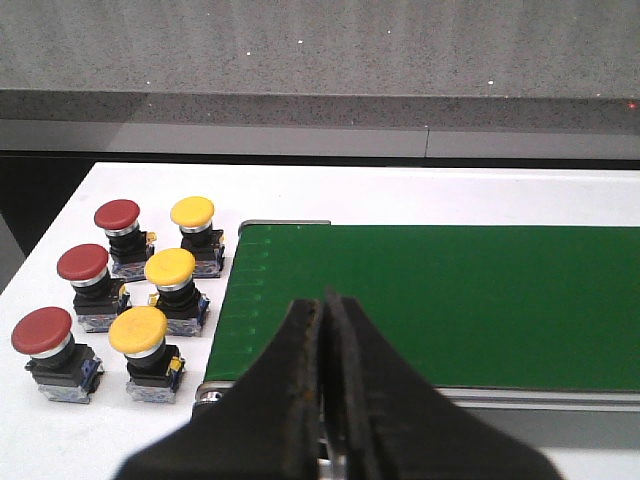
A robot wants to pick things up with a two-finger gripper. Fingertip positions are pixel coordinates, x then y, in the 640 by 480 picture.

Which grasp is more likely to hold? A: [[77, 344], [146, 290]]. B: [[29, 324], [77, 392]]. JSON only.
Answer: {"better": "B", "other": "finger_hits_object"}

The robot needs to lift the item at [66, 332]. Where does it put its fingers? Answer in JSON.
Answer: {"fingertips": [[14, 379], [96, 330]]}

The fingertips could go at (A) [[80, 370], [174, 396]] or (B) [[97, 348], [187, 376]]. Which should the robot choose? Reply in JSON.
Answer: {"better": "B", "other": "slips"}

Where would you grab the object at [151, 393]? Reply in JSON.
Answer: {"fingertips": [[105, 373], [188, 334]]}

